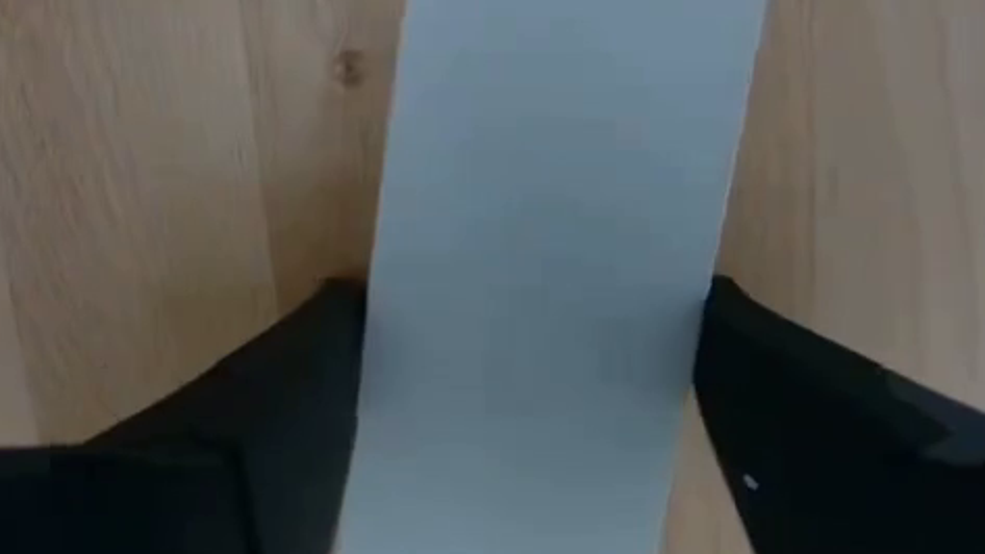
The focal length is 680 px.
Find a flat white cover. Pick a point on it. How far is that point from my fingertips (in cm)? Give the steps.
Where the fingertips would meet: at (517, 309), depth ≈ 10.9 cm
Flat white cover: at (586, 88), depth ≈ 8.9 cm
Ahead = object depth - fingertip depth = 8.9 - 10.9 = -2.0 cm
Right of the fingertips ≈ 0.7 cm
Down from the fingertips ≈ -3.2 cm
Distance = √(ahead² + right² + down²) = √((-2.0)² + 0.7² + (-3.2)²) = 3.8 cm
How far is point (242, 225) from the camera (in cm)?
9.3
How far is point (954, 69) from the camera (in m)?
0.09
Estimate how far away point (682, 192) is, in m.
0.09
